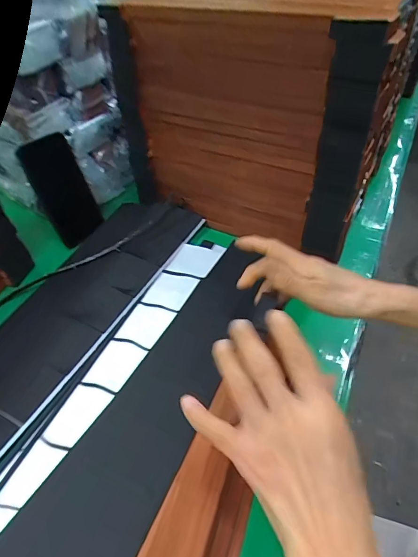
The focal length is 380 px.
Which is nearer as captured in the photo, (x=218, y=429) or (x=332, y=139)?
(x=218, y=429)

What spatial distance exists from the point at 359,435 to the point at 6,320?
0.992 meters

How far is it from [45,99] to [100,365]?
1.260 feet

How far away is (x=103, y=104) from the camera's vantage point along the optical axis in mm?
632

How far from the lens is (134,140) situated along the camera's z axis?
0.578 m

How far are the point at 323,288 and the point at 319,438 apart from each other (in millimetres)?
136

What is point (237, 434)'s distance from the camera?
0.235 m

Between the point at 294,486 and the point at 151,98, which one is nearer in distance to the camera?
the point at 294,486

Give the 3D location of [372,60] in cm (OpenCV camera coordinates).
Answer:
(18.0, -24.0, 41.4)

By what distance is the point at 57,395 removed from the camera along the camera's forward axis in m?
0.409

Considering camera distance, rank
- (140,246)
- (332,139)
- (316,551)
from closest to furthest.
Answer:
(316,551), (332,139), (140,246)

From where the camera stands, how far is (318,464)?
0.210 meters

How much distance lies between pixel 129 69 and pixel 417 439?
3.726 ft

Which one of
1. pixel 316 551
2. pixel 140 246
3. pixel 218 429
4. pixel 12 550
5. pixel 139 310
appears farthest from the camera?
pixel 140 246

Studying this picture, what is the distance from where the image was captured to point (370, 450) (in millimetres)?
1041

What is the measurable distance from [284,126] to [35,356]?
0.401 meters

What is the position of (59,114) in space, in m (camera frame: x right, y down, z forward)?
(-0.225, -0.247, 0.564)

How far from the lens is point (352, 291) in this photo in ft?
1.043

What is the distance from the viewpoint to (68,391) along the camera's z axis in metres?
0.411

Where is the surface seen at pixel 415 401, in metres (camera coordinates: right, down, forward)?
(0.592, 0.353, 1.075)

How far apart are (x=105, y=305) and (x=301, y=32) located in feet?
1.241

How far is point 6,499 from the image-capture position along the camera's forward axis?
335mm

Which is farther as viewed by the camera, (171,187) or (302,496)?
(171,187)
